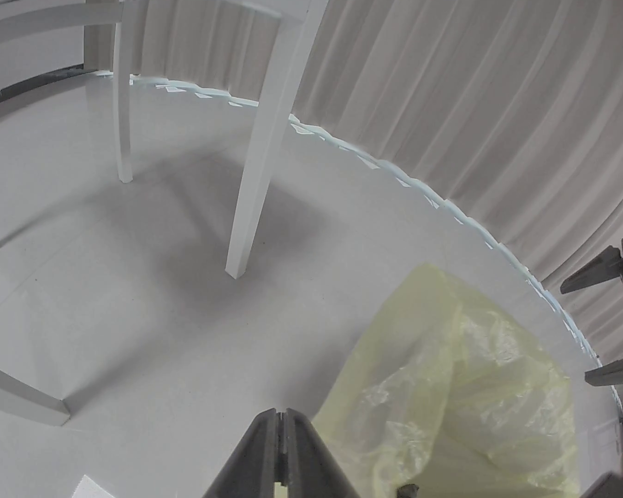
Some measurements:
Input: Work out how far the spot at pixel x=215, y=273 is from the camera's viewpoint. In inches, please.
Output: ~15.0 in
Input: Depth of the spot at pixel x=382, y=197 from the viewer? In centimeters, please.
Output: ~89.9 cm
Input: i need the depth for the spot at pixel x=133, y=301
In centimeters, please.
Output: ~28.6 cm
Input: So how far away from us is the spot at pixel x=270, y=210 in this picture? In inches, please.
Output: ~22.3 in
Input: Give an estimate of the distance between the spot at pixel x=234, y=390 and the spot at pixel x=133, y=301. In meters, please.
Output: ~0.199 m
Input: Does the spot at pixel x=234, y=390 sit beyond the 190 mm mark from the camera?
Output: yes
